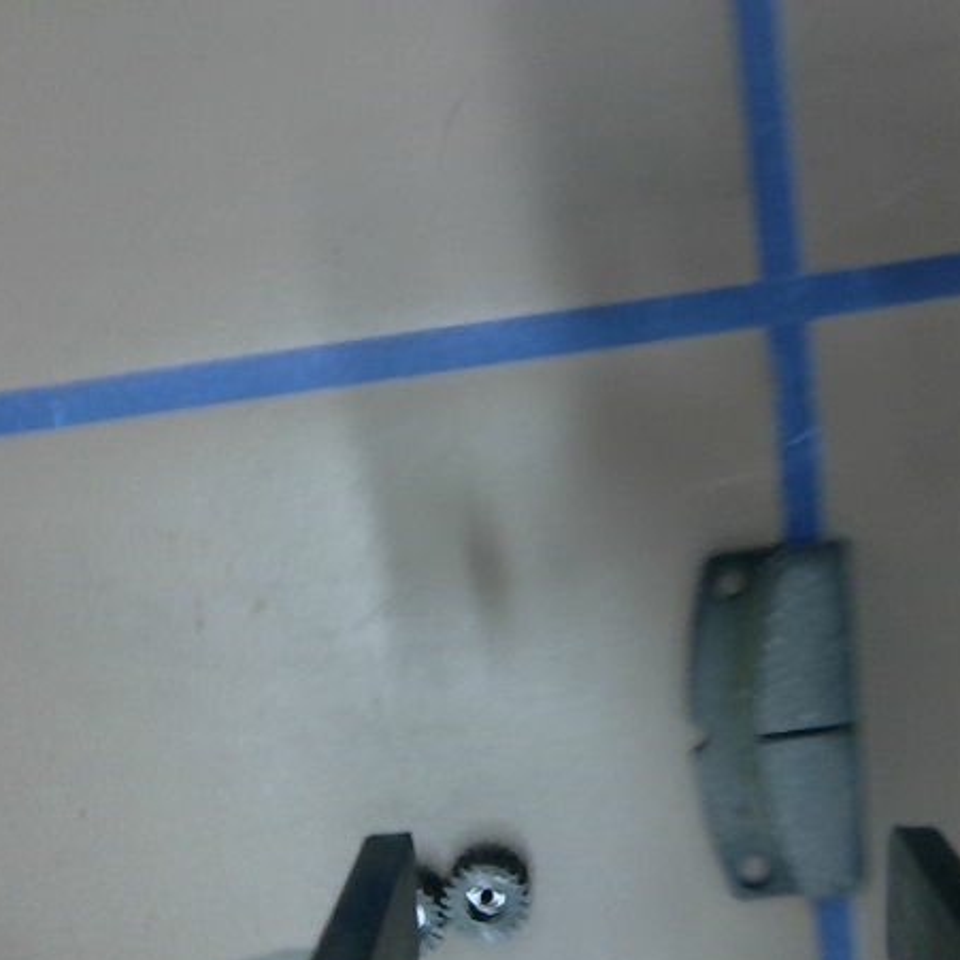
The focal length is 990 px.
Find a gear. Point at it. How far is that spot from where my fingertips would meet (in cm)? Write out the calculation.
Where the fingertips would meet: pixel (648, 868), depth ~ 16.0 cm
Gear: pixel (488, 895), depth ~ 25.4 cm
Ahead = object depth - fingertip depth = 25.4 - 16.0 = 9.4 cm
Right of the fingertips ~ -3.4 cm
Down from the fingertips ~ 4.0 cm
Straight-line distance = sqrt(ahead**2 + right**2 + down**2) = sqrt(9.4**2 + (-3.4)**2 + 4.0**2) = 10.8 cm
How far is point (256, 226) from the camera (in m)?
0.228
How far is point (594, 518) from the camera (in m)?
0.240
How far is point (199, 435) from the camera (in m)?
0.235
